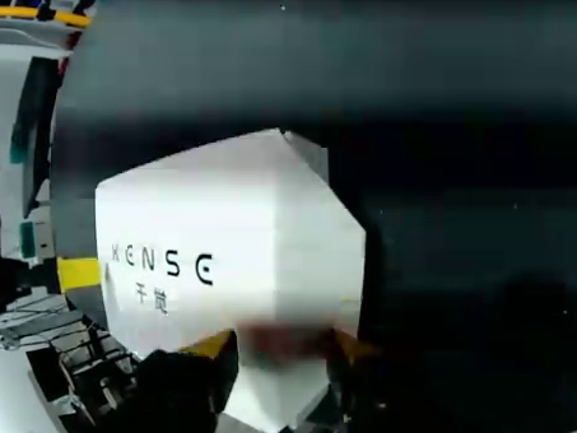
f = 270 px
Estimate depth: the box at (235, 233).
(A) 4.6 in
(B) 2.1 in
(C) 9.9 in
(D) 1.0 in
A
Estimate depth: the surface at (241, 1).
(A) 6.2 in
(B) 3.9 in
A
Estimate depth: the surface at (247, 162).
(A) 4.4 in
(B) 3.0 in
A
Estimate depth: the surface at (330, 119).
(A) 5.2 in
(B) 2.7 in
A
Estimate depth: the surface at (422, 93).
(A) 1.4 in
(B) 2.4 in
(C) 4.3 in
C
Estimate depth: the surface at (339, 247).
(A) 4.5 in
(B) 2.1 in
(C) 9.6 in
A
